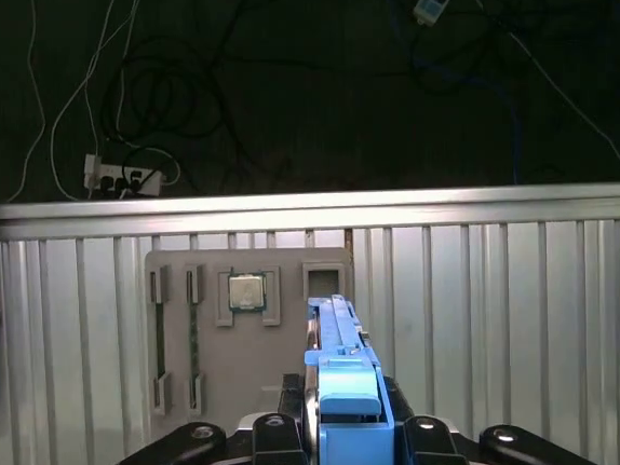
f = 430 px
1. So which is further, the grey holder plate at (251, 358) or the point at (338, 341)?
The grey holder plate
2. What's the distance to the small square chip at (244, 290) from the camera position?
Around 41.9 cm
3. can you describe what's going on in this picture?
a gripper with blue parts reaches over a ribbed metal surface, where a grey holder has a square chip and some slots in it. past the metal edge it's dark, with loose cables and a white power strip lying around.
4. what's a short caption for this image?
blue gripper over a grey chip holder
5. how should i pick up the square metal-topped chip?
hold it gently by its edges and avoid touching the contacts underneath.
